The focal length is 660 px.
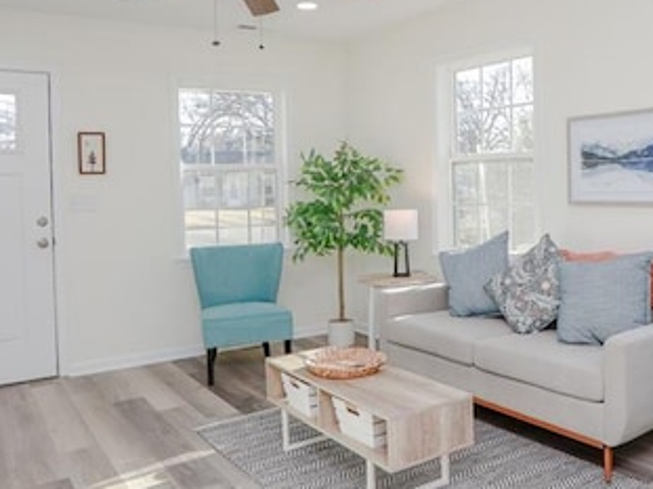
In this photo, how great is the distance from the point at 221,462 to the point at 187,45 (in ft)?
10.4

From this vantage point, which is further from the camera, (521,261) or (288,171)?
(288,171)

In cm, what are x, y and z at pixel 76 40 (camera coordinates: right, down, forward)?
(-174, -144, 468)

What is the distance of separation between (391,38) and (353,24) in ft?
1.12

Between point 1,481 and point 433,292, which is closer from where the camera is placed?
point 1,481

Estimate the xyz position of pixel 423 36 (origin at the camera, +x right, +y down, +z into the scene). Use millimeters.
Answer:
(727, -1556, 4753)

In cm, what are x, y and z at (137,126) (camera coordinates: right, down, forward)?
(-137, -88, 493)

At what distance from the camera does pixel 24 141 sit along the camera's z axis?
4.61 m

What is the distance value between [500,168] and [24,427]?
3.22 meters

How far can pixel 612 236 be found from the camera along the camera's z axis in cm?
353

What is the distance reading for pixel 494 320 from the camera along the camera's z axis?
12.1ft

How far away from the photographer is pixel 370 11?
15.1 ft

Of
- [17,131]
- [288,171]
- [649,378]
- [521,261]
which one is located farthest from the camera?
[288,171]

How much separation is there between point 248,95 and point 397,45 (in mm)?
1288

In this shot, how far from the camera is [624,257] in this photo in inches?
124

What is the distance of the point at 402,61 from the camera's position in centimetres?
500

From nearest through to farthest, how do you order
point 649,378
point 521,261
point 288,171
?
point 649,378, point 521,261, point 288,171

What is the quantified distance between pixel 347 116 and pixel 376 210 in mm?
1116

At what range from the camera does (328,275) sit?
5.76 metres

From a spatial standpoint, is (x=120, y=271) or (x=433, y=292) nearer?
(x=433, y=292)

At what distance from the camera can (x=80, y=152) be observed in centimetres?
475

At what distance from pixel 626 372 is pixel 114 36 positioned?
4026 millimetres

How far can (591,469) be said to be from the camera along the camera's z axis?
2955 mm
